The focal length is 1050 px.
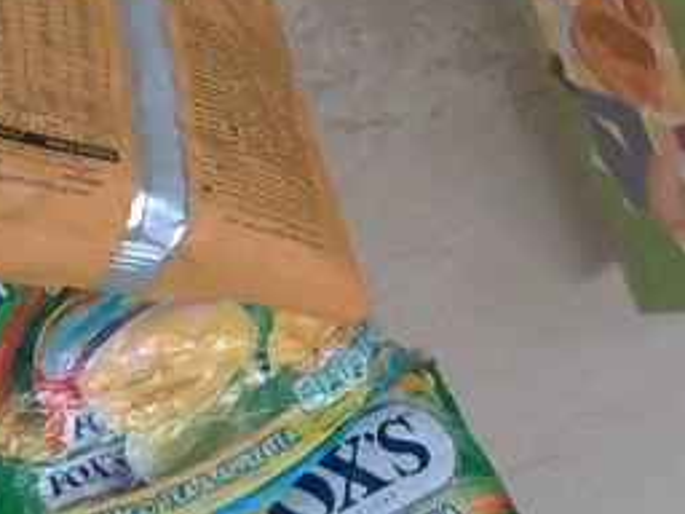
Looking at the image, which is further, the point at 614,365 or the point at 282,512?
the point at 614,365

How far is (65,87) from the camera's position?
0.242m

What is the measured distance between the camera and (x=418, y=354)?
37.2cm

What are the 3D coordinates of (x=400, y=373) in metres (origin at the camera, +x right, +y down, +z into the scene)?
(0.019, 0.040, 0.354)

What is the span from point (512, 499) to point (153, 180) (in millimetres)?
167

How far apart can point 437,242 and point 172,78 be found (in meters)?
0.148

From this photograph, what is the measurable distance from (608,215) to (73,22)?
0.220m

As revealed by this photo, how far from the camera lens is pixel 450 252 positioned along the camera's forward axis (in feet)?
1.282

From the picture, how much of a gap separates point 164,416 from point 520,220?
179 mm

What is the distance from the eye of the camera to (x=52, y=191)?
0.231 m

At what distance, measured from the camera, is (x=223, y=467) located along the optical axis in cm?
29.4

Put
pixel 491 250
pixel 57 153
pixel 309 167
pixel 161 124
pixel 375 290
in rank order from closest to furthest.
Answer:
pixel 57 153, pixel 161 124, pixel 309 167, pixel 375 290, pixel 491 250

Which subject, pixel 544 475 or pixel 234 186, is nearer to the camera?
pixel 234 186

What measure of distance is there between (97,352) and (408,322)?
130mm

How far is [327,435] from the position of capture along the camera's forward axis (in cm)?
31.2

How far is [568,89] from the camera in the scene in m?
0.379

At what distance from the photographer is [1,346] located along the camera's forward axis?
271 millimetres

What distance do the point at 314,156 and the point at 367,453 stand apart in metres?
0.093

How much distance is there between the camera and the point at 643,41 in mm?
334

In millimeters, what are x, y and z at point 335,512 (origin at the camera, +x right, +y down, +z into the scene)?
(-2, 77, 311)

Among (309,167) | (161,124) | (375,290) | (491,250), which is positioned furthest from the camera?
(491,250)

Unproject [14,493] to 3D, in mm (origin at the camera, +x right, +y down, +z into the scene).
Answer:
(-87, 63, 269)

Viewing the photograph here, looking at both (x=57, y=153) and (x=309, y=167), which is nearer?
(x=57, y=153)
